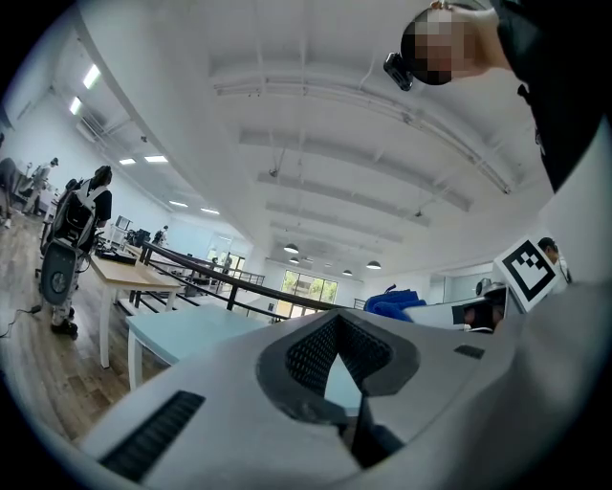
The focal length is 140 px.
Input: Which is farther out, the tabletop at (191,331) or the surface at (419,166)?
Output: the surface at (419,166)
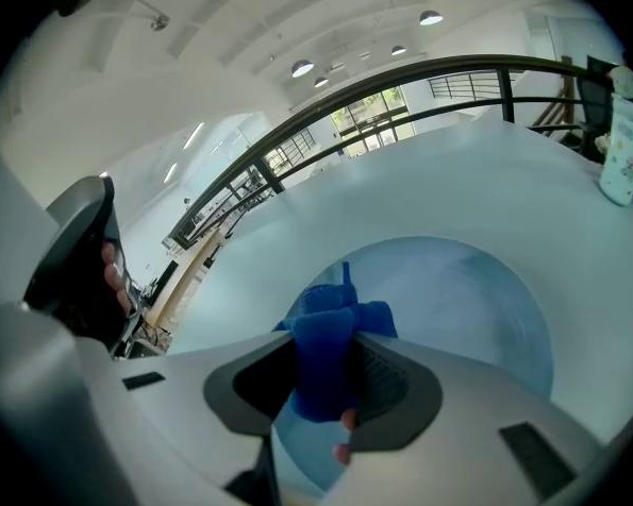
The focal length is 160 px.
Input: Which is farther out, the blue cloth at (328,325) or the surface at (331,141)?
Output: the surface at (331,141)
